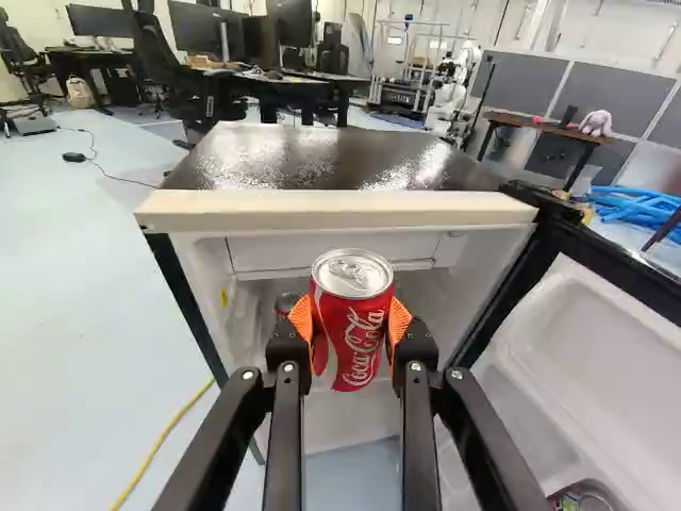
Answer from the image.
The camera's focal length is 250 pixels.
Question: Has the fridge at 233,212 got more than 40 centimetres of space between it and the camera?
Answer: no

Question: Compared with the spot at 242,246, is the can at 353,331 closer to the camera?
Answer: yes

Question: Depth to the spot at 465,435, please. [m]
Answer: about 0.108 metres

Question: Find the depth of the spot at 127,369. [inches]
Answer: about 35.0 inches

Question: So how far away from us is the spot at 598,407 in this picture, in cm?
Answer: about 28.8 centimetres

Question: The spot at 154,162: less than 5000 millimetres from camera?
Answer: yes

